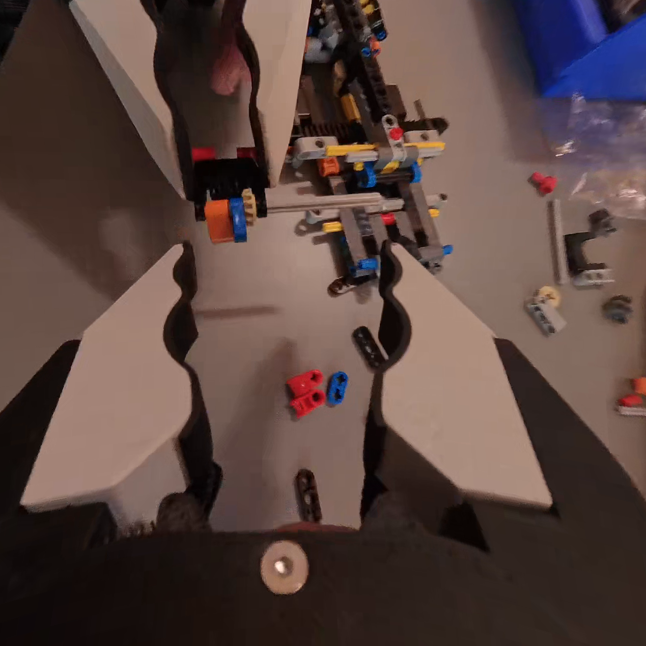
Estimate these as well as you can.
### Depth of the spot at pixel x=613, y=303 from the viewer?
approximately 10.3 inches

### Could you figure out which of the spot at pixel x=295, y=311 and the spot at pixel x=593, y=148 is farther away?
the spot at pixel x=593, y=148

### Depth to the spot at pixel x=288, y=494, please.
approximately 7.4 inches

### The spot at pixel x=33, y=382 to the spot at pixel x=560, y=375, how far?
approximately 10.0 inches

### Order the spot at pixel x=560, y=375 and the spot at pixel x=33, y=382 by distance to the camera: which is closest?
the spot at pixel x=33, y=382

